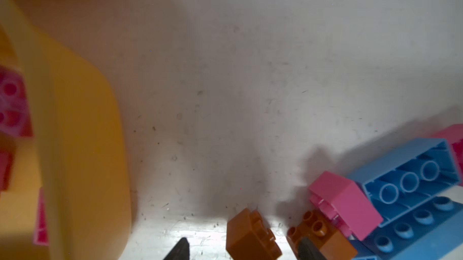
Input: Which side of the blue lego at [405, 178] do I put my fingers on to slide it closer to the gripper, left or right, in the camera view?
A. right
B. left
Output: A.
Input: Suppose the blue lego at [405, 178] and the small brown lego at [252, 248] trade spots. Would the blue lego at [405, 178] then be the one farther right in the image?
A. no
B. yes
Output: A.
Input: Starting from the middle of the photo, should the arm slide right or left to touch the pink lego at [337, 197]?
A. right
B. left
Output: A.
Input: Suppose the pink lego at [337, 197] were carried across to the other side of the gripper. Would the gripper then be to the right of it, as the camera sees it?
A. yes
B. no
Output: A.
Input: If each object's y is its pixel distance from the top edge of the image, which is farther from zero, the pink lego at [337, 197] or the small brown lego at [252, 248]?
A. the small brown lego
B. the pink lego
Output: A.
